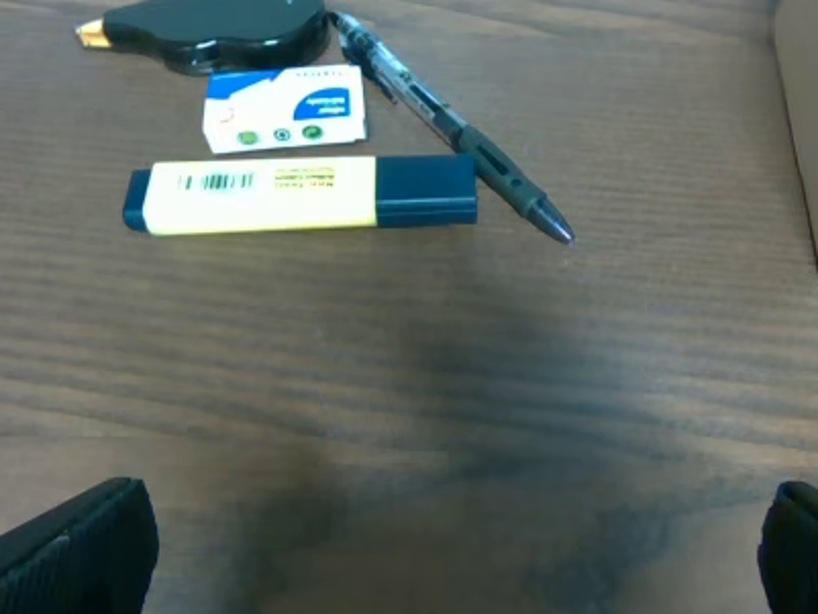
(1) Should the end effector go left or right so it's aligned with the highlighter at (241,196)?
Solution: Left.
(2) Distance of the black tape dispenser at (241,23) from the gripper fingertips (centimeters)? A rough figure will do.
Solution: 22cm.
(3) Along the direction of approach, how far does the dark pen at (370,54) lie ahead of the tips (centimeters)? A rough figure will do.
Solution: 20cm.
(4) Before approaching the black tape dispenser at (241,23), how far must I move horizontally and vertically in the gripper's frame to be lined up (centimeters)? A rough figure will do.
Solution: Left by 8cm; up by 5cm.
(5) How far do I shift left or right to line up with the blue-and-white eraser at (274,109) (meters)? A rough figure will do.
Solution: Left by 0.06m.
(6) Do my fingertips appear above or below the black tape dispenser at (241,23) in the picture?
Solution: Below.
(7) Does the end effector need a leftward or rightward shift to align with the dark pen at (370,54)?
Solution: Left.
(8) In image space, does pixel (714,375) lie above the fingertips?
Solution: Yes.
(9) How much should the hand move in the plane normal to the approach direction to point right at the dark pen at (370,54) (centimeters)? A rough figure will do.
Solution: Left by 3cm; up by 4cm.
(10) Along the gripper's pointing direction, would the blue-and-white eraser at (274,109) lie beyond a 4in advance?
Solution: Yes.
